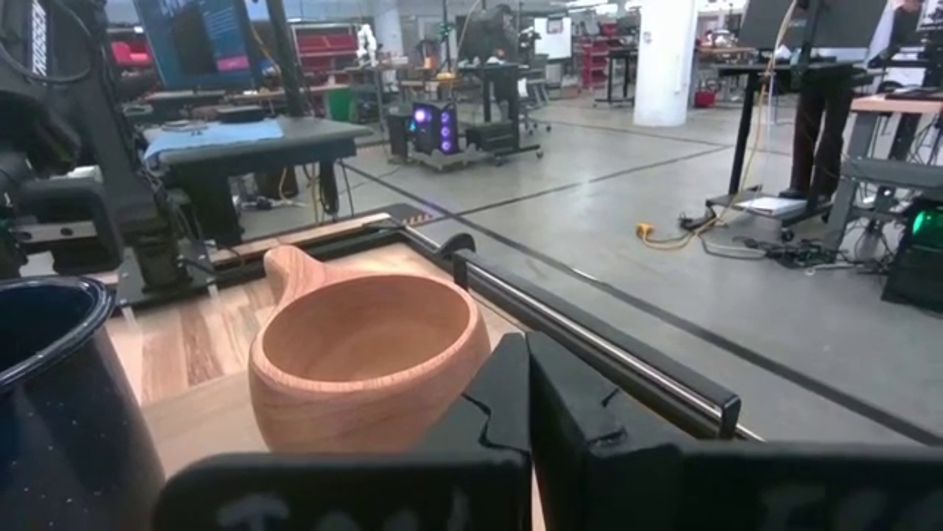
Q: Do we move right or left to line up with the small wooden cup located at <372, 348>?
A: left
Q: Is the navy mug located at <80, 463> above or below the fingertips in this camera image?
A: below
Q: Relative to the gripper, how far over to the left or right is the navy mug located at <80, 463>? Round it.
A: 13 centimeters left
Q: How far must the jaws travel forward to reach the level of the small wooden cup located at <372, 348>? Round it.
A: roughly 10 centimeters
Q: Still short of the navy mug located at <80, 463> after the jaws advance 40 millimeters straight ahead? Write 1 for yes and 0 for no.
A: 0
